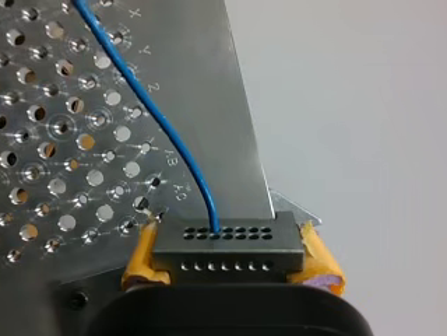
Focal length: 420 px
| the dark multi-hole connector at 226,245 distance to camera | 11.9 cm. |
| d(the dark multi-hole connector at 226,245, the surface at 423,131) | 21.9 cm. |
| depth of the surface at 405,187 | 28.4 cm. |
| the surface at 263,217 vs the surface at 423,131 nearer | The surface at 263,217. |
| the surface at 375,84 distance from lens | 27.8 cm. |
